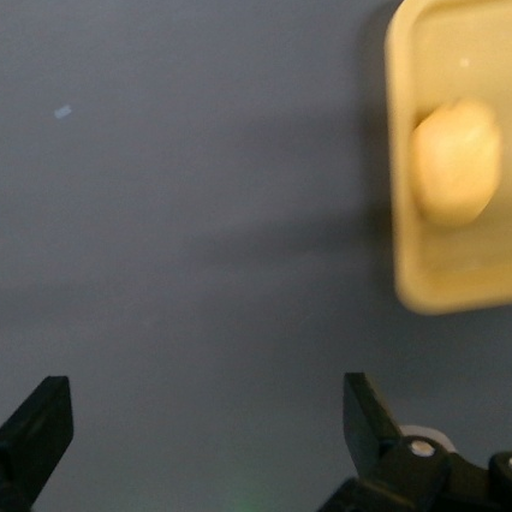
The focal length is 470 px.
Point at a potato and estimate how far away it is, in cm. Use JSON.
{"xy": [459, 161], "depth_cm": 33.3}
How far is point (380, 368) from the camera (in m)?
0.47
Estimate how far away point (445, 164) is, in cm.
33.6
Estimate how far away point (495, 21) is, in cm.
34.3
